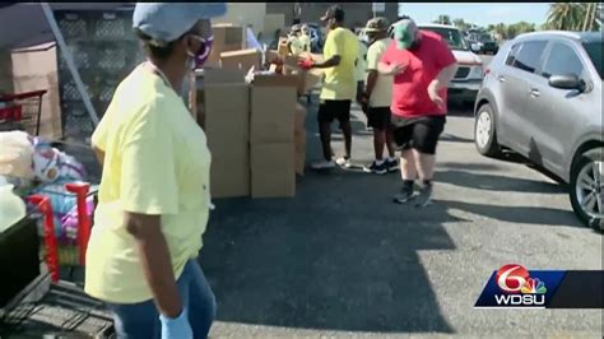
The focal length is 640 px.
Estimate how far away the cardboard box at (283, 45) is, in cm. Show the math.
Endpoints: (281, 36), (283, 55)
Real size: about 29.7 cm
Size in the image = sqrt((283 - 281)^2 + (55 - 36)^2) = 19 px
Distance = focal length * real size / size in the image = 640 * 29.7 / 19 = 1000.4 cm
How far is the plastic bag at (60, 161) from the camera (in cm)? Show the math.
Endpoints: (33, 169), (85, 170)
Real size: about 31.3 cm
Size in the image = sqrt((85 - 33)^2 + (170 - 169)^2) = 52 px
Distance = focal length * real size / size in the image = 640 * 31.3 / 52 = 385.2 cm
